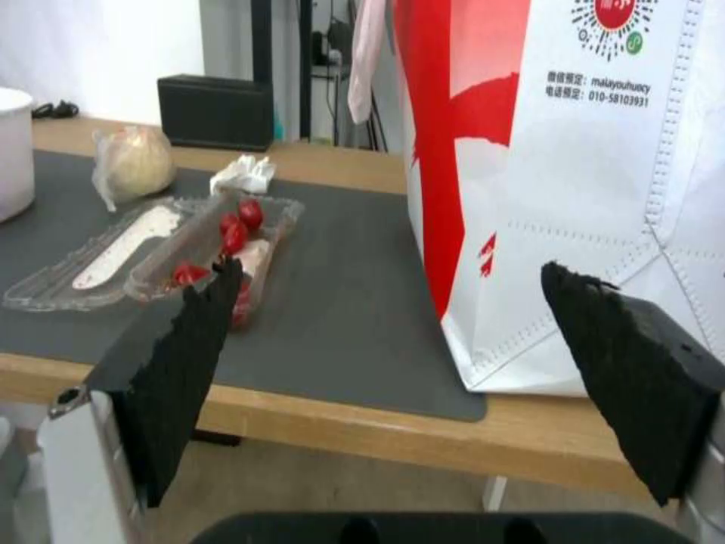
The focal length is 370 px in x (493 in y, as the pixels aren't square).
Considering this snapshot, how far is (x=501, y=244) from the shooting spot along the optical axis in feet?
0.804

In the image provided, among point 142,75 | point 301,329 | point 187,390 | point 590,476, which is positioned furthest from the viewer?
point 142,75

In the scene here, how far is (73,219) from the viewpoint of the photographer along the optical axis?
0.452 m

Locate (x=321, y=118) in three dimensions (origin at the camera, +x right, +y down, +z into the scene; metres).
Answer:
(-0.219, -0.619, 1.988)

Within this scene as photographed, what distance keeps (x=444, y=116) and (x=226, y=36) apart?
0.852m

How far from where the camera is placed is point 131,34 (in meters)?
0.833

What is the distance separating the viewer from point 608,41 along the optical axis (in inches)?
8.21

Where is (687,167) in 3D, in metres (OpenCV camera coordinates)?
(0.195, -0.047, 0.219)

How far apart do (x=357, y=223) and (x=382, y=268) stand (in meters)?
0.108

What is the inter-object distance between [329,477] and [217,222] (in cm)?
87.7

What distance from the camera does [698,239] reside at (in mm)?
232

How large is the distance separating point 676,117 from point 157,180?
0.546 m

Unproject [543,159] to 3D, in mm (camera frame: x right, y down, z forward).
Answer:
(112, -53, 228)

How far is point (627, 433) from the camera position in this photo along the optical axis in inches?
3.63

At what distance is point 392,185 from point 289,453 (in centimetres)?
81.3

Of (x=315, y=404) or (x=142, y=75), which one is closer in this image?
(x=315, y=404)

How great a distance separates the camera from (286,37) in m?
1.419

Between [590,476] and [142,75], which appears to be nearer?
[590,476]

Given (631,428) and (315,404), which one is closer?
(631,428)

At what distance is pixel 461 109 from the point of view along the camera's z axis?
24.8 cm

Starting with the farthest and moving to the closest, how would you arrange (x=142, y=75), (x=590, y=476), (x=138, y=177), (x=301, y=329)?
(x=142, y=75), (x=138, y=177), (x=301, y=329), (x=590, y=476)

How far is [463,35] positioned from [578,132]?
0.282 feet

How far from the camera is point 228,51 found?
0.941 meters
